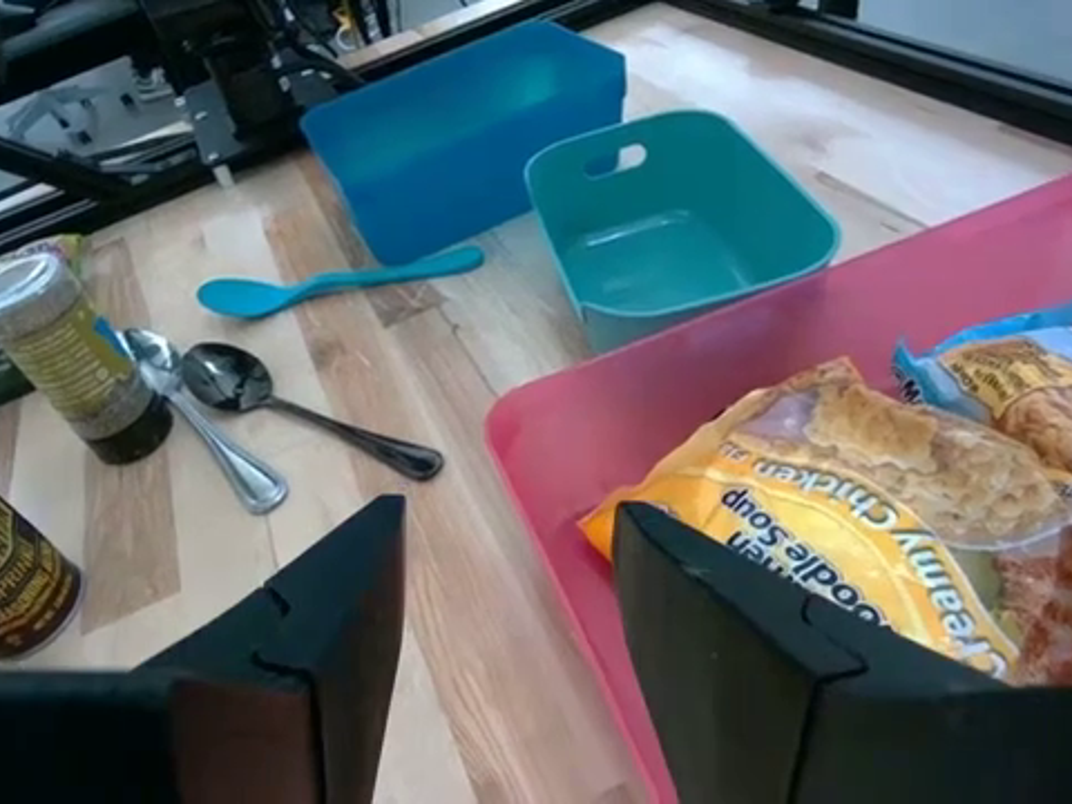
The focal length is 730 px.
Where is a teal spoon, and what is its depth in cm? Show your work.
Pixel: (233, 298)
Endpoints: (200, 303), (477, 267)
Span in the image = √((477 - 200)² + (303 - 267)²) = 279 px
Actual span ≈ 17.3 cm
Depth = focal length × actual span / span in the image = 730 × 17.3 / 279 = 45.3 cm
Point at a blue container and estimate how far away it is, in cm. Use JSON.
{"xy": [436, 110], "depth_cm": 52.4}
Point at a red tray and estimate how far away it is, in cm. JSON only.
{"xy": [1053, 246], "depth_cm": 27.4}
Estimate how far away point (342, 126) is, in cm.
50.5
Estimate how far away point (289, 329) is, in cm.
43.3
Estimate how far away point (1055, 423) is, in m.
0.205
